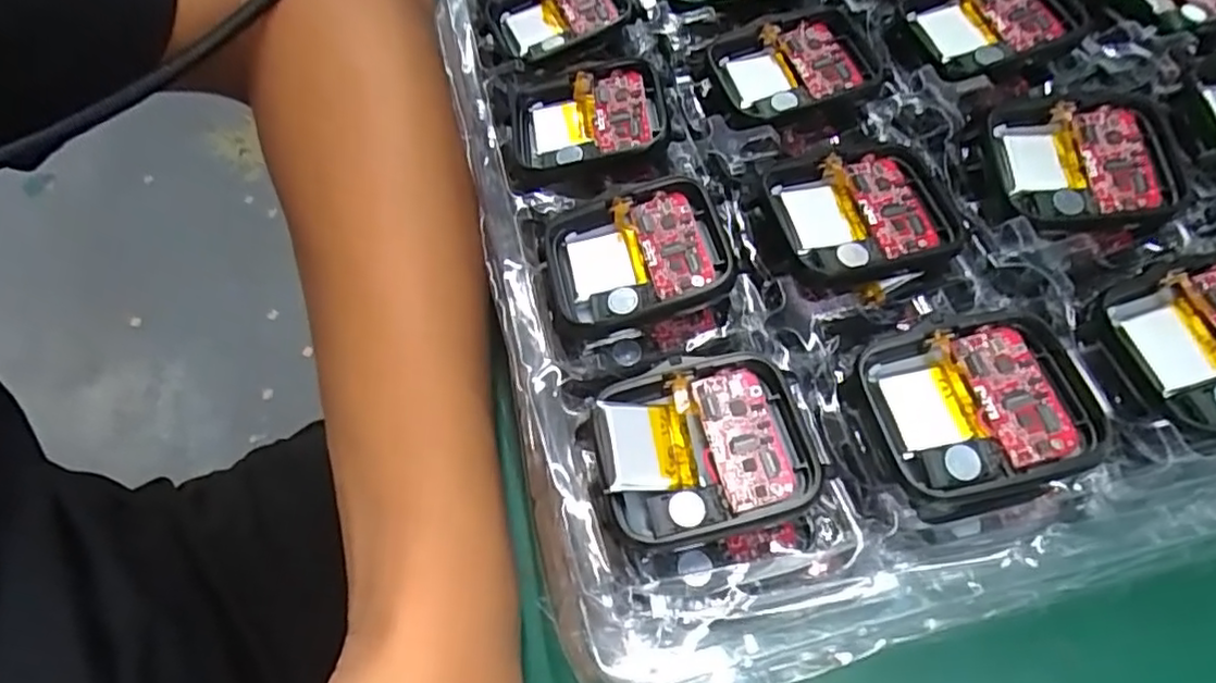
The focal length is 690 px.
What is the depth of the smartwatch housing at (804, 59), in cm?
19.9
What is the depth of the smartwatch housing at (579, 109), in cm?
19.4
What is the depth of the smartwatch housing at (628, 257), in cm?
16.9
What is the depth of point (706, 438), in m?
0.138
